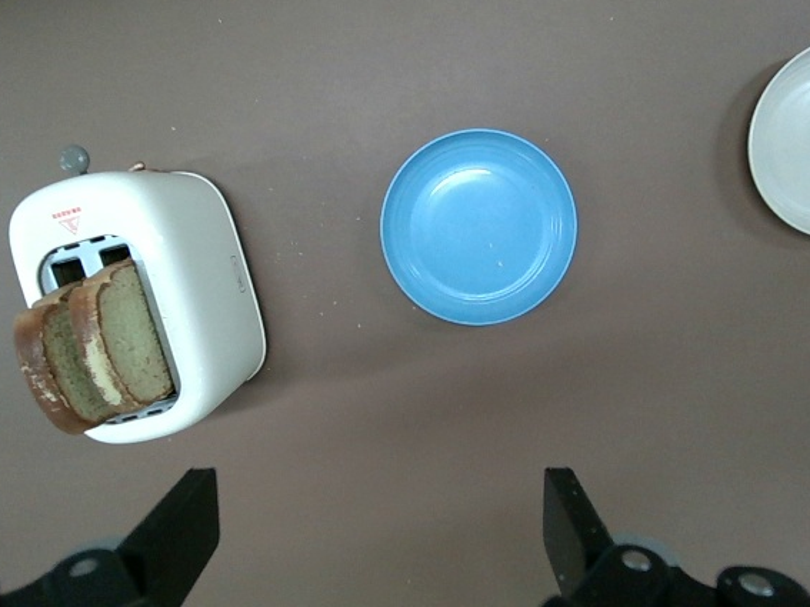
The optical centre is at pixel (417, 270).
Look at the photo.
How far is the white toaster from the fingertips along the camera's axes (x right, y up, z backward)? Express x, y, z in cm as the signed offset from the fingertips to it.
(-19.3, 10.2, -28.3)
